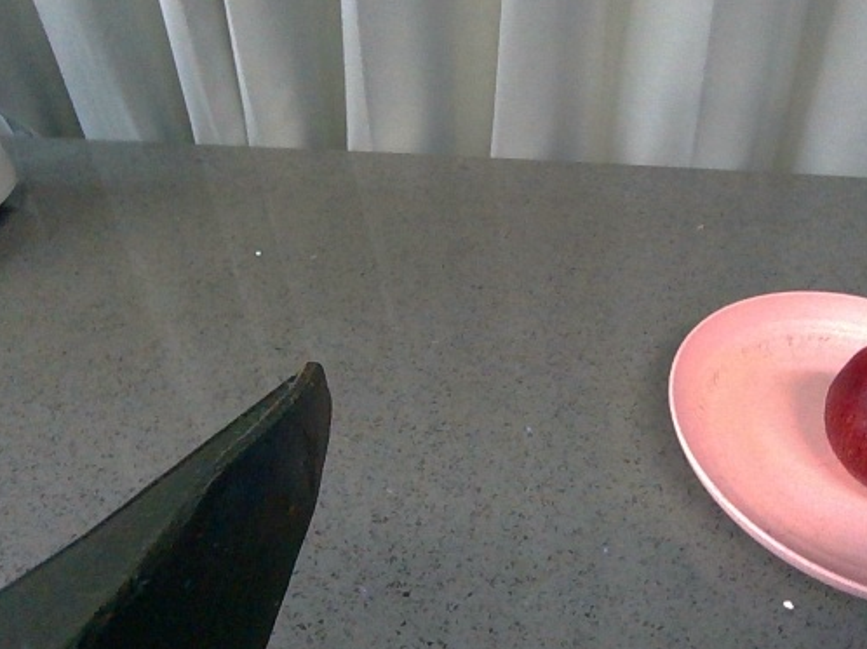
the pink plate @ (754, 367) lateral side vs the fingertips	right
the apple z-depth	36cm
the apple left-right offset from the gripper axis	right: 16cm
